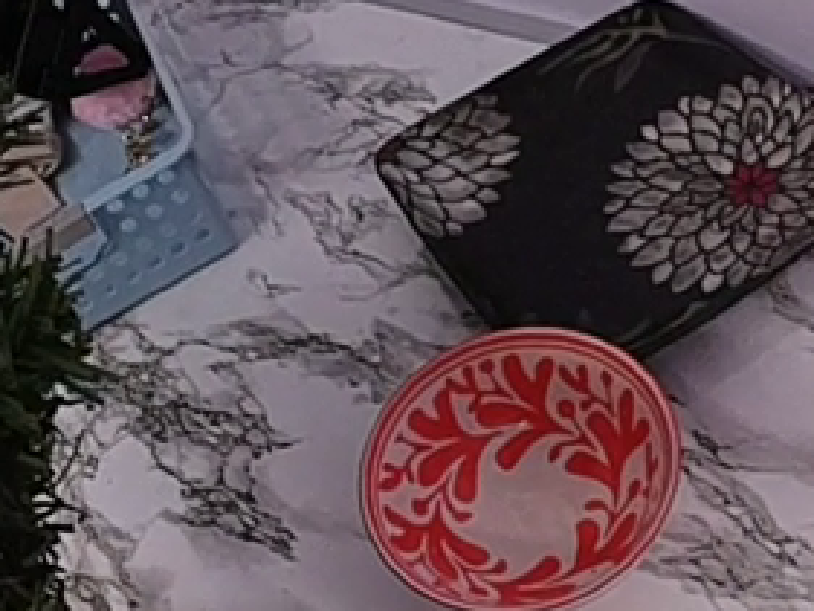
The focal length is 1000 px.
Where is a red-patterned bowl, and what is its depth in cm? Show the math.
Location: (522, 464)
Edge pixels: (363, 472), (679, 472)
Span in the image = 679 - 363 = 316 px
Actual span ~ 11.4 cm
Depth = focal length * actual span / span in the image = 1000 * 11.4 / 316 = 36.1 cm
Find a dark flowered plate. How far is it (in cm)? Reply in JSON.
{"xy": [644, 172], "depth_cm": 48.5}
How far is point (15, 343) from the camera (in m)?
0.179
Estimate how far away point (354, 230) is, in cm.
52.1
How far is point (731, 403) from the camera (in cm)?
40.2
